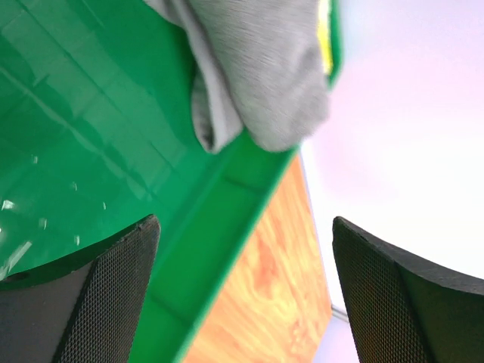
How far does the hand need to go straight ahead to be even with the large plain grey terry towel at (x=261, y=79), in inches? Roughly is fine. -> 4 in
